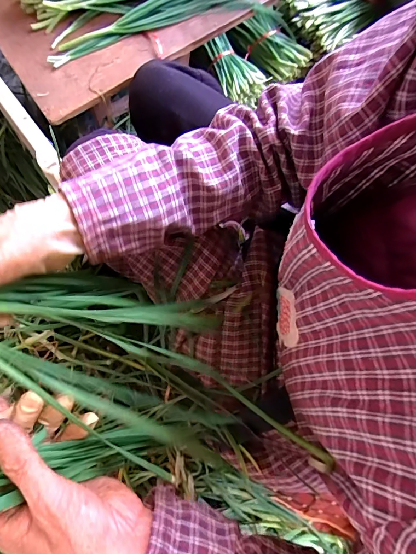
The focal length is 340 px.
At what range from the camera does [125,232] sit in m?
0.265

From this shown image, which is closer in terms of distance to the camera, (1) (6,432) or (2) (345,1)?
(1) (6,432)

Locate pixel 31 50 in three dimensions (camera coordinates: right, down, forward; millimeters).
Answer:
(-270, -347, 463)

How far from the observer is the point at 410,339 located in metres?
0.184

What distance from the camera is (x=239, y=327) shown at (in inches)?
15.79

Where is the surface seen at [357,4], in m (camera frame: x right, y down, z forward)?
(0.296, -0.562, 0.718)

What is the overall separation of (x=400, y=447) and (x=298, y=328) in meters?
0.100

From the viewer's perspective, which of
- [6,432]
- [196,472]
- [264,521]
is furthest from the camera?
[264,521]

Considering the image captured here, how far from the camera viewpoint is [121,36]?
47.1cm

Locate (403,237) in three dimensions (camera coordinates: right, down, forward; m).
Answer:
(0.095, -0.021, 0.185)

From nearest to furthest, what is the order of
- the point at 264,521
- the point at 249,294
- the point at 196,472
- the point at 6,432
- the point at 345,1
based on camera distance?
the point at 6,432
the point at 249,294
the point at 196,472
the point at 264,521
the point at 345,1

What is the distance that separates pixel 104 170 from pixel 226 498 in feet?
1.442

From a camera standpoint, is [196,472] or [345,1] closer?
[196,472]

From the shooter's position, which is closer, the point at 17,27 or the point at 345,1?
the point at 17,27

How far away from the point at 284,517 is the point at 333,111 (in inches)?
20.29

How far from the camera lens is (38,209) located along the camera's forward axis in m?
0.225

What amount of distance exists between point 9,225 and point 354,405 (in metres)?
0.240

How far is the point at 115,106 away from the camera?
653 mm

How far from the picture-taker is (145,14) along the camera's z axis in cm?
46.8

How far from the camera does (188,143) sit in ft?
0.942

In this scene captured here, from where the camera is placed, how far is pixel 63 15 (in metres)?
0.458

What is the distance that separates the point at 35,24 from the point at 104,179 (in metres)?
0.433

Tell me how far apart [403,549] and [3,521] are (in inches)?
8.29
